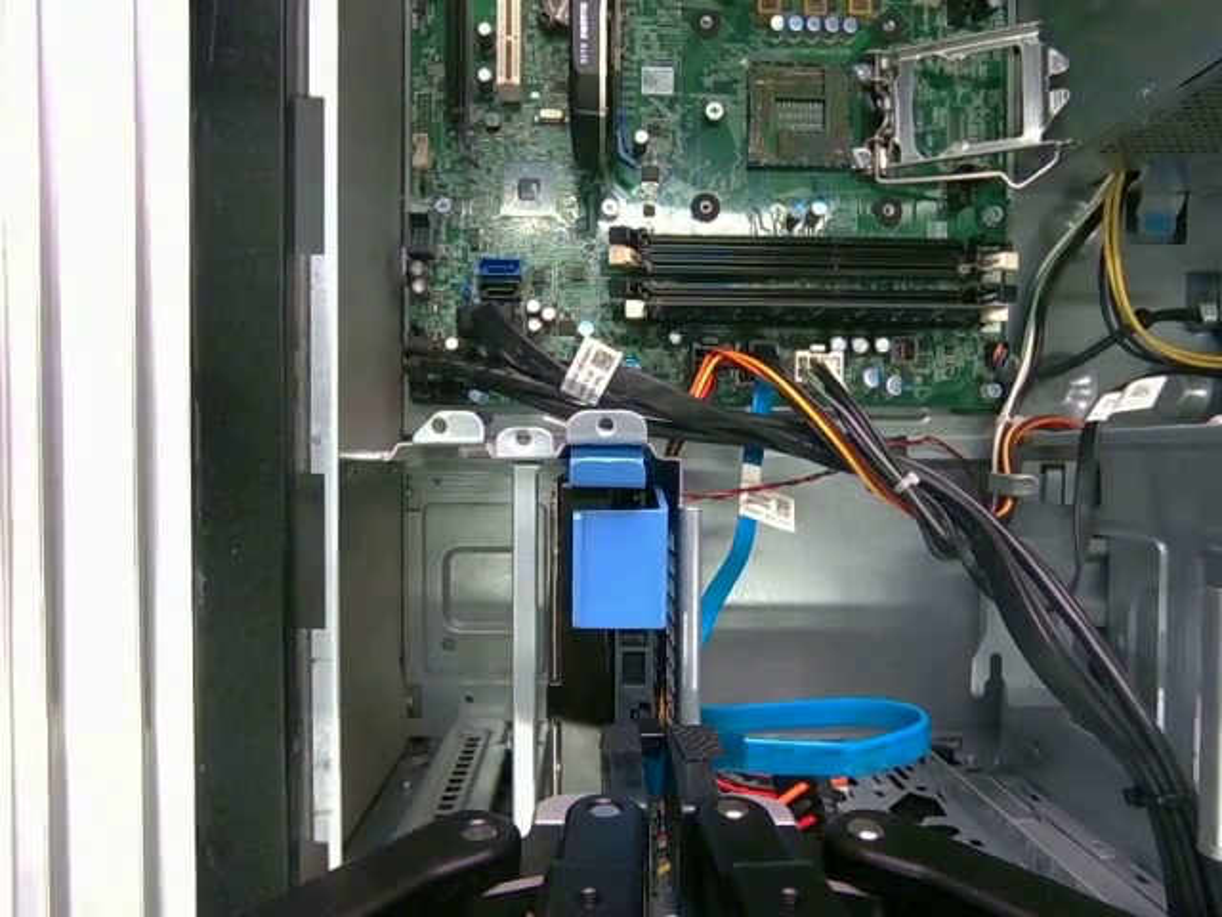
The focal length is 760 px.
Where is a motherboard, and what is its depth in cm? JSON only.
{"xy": [638, 172], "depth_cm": 30.6}
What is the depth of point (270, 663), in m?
0.149
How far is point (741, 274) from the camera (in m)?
0.299
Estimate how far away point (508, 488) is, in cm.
31.7
